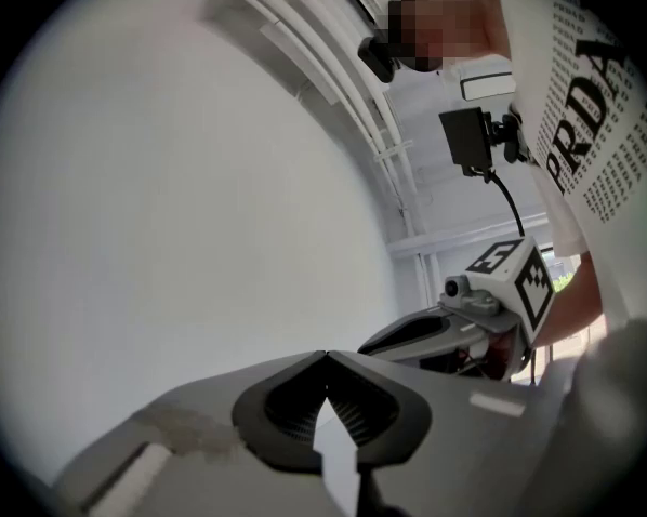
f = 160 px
From the look of it, point (x=322, y=295) is seventy-two centimetres from the camera.
Behind point (x=238, y=194), at a greater camera distance, sits point (x=340, y=299), by thirty-six centimetres.
In this photo, of point (x=412, y=309) and point (x=307, y=308), the more distant one is point (x=412, y=309).
In this image, the depth of point (x=175, y=222) is roughly thirty centimetres.
The depth of point (x=218, y=140) is forty-three centimetres.
